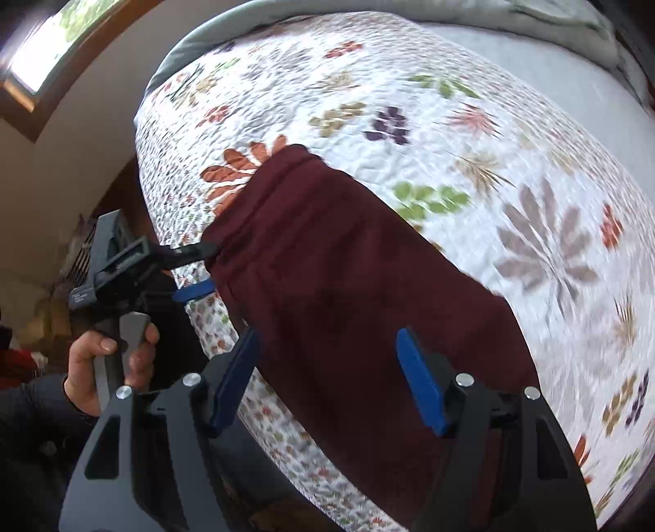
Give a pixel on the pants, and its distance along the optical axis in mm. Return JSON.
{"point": [348, 287], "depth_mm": 228}
